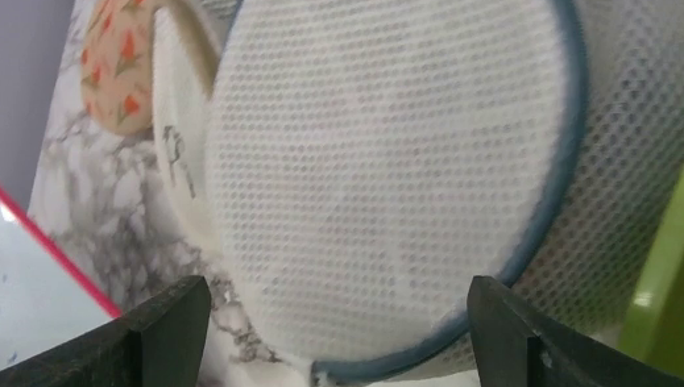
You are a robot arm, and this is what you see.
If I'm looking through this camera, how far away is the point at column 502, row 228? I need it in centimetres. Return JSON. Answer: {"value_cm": 15.1}
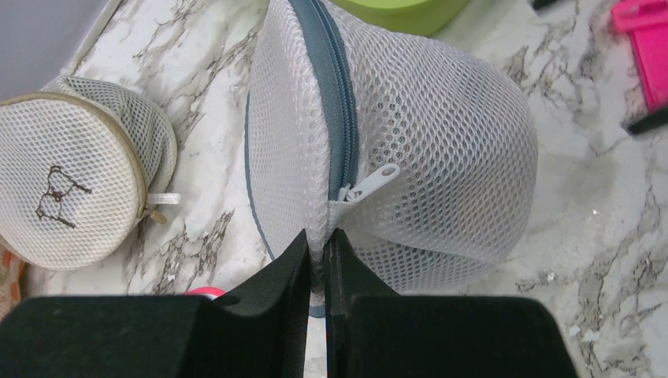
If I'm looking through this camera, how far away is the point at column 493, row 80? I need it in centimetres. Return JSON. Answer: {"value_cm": 16.5}
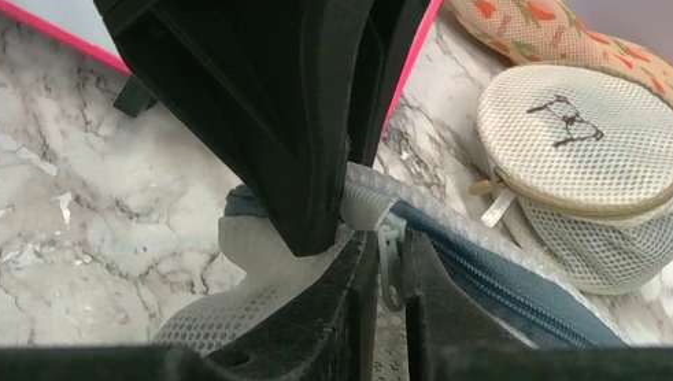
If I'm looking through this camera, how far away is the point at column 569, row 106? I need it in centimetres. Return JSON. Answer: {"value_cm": 42.3}
